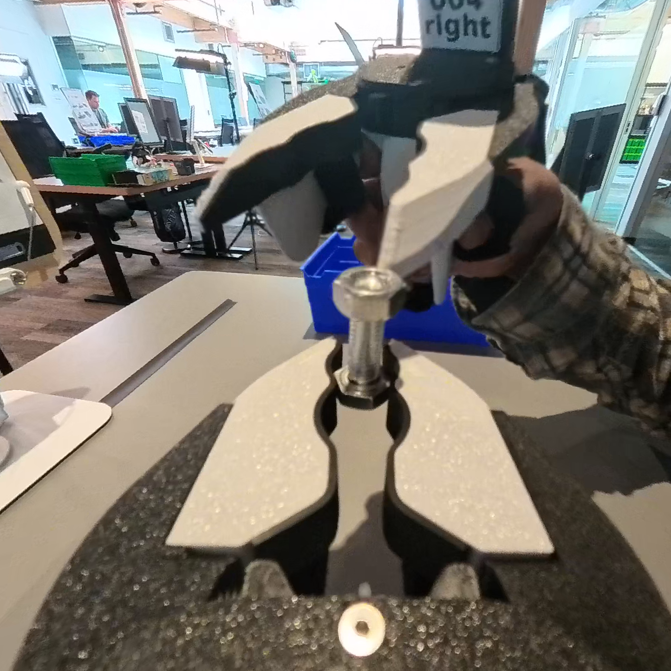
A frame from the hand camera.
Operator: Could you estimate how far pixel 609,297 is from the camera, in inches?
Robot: 9.9
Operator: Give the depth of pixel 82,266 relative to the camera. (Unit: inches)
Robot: 129.5
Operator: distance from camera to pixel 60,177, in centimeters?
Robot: 221.7
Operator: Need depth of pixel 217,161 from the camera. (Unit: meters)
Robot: 3.173
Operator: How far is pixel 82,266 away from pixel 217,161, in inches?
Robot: 54.4
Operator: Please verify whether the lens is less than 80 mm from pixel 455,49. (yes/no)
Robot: no
